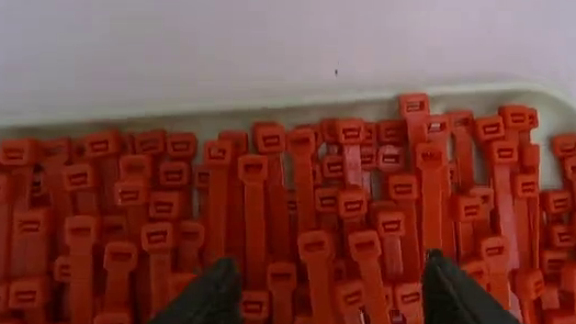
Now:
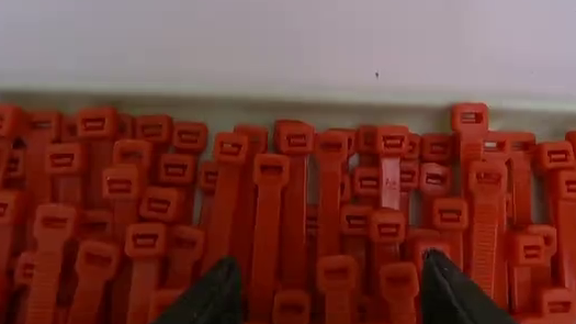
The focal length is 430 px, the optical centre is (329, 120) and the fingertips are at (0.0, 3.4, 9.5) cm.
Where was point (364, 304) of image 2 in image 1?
[340, 266]
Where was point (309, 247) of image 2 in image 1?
[291, 226]
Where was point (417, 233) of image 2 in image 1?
[377, 205]
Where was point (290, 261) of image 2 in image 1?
[276, 240]
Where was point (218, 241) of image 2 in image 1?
[216, 230]
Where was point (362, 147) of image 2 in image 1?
[327, 138]
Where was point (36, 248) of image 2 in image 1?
[69, 253]
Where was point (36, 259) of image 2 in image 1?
[70, 261]
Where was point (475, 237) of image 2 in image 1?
[424, 205]
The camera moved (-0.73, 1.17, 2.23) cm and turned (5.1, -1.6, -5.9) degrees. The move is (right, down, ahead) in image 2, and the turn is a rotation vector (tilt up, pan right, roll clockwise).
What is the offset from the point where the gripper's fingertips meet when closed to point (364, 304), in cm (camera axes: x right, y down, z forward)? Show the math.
Same point in image 1: (340, 266)
Lens distortion: small
Without the rotation = (340, 266) rotated by (-5.1, 1.6, 5.9) degrees = (335, 311)
Disparity in x = 335 - 364 = -29 px
Pixels from centre = 335 - 329 = 6 px
Depth = (focal length * move right - pixels from centre * move ahead) / disparity = (430 * (-0.73) - 6 * 2.23) / (-29) = (-313.9 - 13.38) / (-29) = -327.28 / (-29) = 11.3 cm
Right of the camera = (x - centre x) * depth / focal length = (364 - 329) * 11.3 / 430 = 0.9 cm
Down from the camera = (y - centre y) * depth / focal length = (304 - 120) * 11.3 / 430 = 4.8 cm
Offset = (right, down, depth) - fingertips = (0.9, 4.8, 11.3) - (0.0, 3.4, 9.5) = (0.9, 1.4, 1.8) cm
Between the fingers? no
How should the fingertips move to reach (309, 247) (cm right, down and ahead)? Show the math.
Same point in image 1: (291, 226)
Lens distortion: small
Without the rotation = (291, 226) rotated by (-5.1, 1.6, 5.9) degrees = (289, 263)
Disparity in x = 289 - 309 = -20 px
Pixels from centre = 289 - 329 = -40 px
Depth = (focal length * move right - pixels from centre * move ahead) / disparity = (430 * (-0.73) - (-40) * 2.23) / (-20) = (-313.9 - (-89.2)) / (-20) = -224.7 / (-20) = 11.2 cm
Right of the camera = (x - centre x) * depth / focal length = (309 - 329) * 11.2 / 430 = -0.5 cm
Down from the camera = (y - centre y) * depth / focal length = (247 - 120) * 11.2 / 430 = 3.3 cm
Offset = (right, down, depth) - fingertips = (-0.5, 3.3, 11.2) - (0.0, 3.4, 9.5) = (-0.5, -0.1, 1.7) cm
Between the fingers? no
